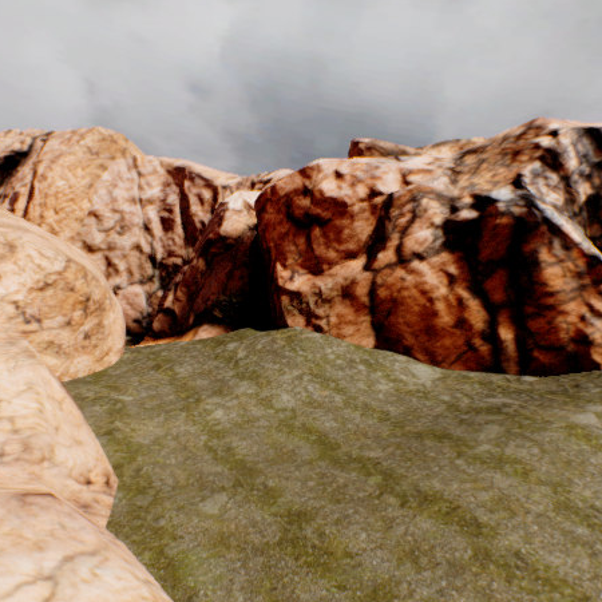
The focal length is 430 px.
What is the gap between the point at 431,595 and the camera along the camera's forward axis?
771cm

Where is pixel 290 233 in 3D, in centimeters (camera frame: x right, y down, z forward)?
(-69, -429, 2883)

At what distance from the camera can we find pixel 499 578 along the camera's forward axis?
8084mm

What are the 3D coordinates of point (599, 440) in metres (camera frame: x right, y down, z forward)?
(9.39, 4.44, 13.25)

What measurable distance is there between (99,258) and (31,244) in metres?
35.2

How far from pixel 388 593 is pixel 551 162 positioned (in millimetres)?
23305

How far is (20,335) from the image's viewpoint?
1943 centimetres

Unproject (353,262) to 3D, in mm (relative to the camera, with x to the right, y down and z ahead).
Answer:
(3058, -2093, 25477)

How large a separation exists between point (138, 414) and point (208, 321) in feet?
48.3

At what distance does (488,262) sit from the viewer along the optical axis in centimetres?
2213

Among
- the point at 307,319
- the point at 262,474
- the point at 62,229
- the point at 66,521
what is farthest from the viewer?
the point at 62,229

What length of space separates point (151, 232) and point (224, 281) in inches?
1002

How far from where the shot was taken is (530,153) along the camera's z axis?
24.3 m

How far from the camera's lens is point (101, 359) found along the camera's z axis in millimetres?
23617

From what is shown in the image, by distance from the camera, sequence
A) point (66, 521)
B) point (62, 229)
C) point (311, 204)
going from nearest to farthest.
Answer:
point (66, 521), point (311, 204), point (62, 229)

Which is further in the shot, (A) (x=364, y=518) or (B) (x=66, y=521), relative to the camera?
(A) (x=364, y=518)

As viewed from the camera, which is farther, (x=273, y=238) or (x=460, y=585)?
(x=273, y=238)

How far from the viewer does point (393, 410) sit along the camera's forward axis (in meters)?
17.5

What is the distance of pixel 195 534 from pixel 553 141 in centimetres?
2557

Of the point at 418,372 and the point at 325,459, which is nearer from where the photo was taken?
the point at 325,459

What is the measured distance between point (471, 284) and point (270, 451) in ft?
45.8

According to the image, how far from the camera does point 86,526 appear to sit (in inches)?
303

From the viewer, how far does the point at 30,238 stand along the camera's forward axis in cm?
2225
